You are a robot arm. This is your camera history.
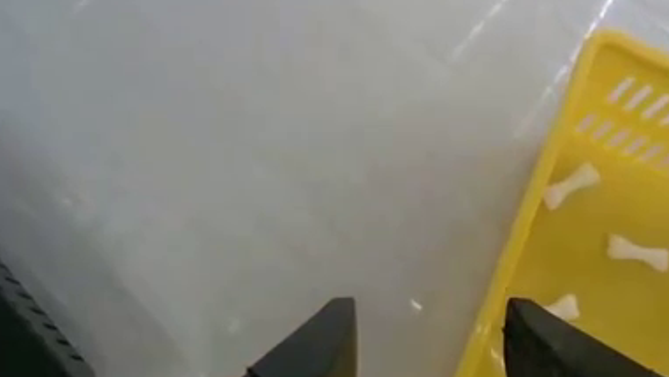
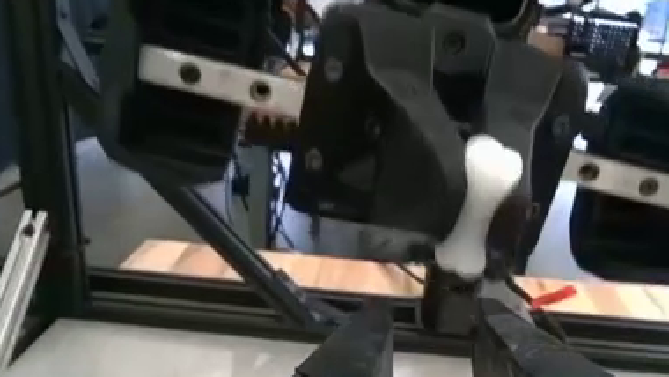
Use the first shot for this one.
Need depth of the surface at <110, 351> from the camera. About 21.0 centimeters
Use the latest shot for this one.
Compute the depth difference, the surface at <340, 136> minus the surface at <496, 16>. About -2.7 centimeters
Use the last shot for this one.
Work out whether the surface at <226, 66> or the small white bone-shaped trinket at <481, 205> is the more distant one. The surface at <226, 66>
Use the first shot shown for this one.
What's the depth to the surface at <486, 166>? About 22.6 centimeters
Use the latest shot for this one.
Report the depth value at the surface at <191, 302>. About 56.6 centimeters
